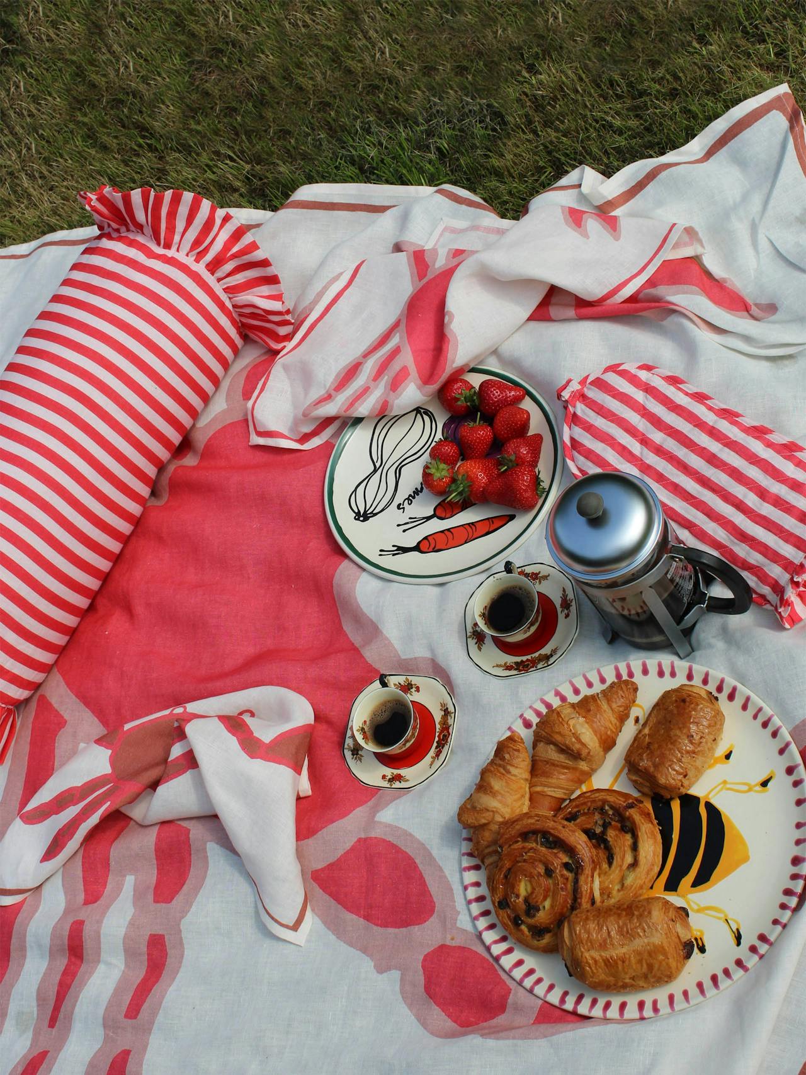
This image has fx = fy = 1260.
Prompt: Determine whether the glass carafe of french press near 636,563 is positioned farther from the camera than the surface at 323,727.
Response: no

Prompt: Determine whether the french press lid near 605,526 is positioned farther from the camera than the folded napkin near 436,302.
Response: no

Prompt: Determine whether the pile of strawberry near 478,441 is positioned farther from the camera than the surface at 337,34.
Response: no

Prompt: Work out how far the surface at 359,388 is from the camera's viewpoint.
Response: around 132.6 cm

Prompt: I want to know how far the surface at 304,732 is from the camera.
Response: around 117.5 cm

